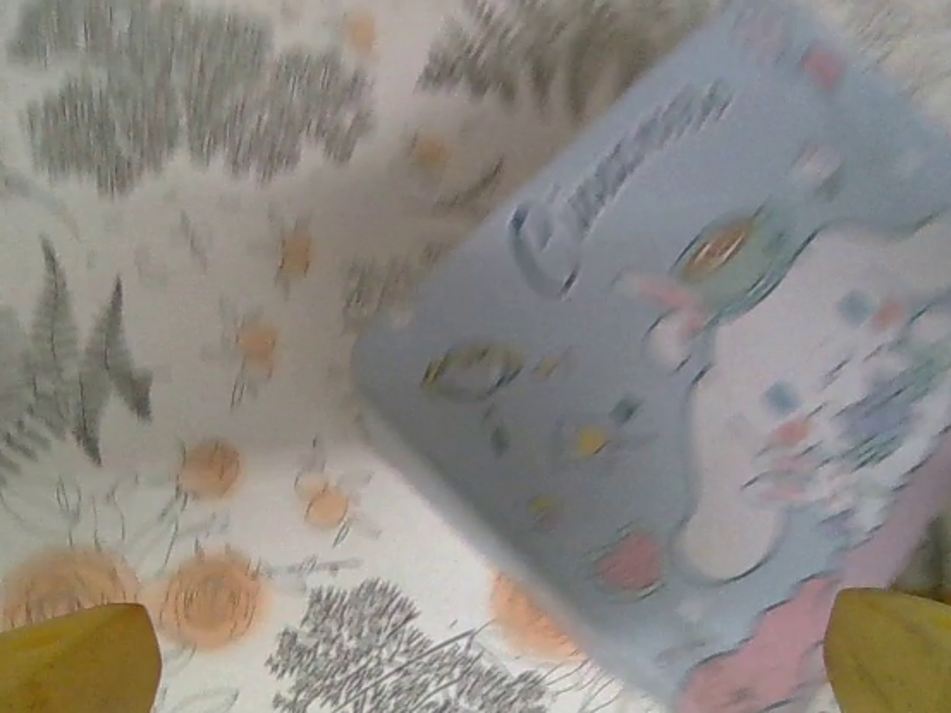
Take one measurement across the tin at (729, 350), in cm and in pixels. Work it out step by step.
Physical span ≈ 12.7 cm
Edge pixels: (542, 172), (920, 533)
Span in the image = √((920 − 542)² + (533 − 172)²) = 523 px
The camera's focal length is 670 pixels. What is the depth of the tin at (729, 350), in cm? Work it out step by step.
Depth = focal length × physical span / span in the image = 670 × 12.7 / 523 = 16.3 cm
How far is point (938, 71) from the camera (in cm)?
29.9
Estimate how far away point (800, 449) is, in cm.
16.0
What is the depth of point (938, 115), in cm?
29.2
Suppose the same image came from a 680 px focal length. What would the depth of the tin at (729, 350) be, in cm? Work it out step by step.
Depth = focal length × physical span / span in the image = 680 × 12.7 / 523 = 16.5 cm
